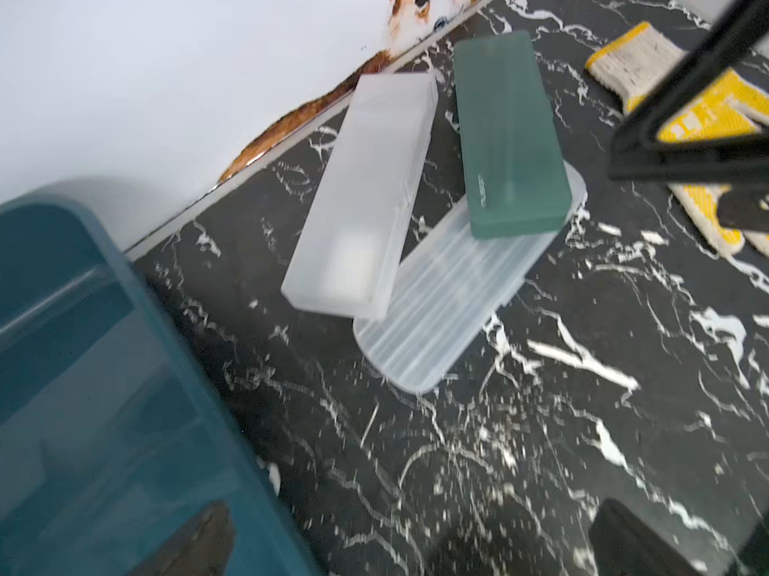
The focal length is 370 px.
Query: You're trying to reach the frosted white pencil case at (459, 278). Move left or right?
Result: right
Query: my fingertips and the yellow glove: how far apart in centimetres? Leave out the unit.
Result: 41.9
Query: how far is the frosted white pencil case at (459, 278) in front of gripper along the direction its pointing
I need it in centimetres. Leave out the unit.
Result: 19.6
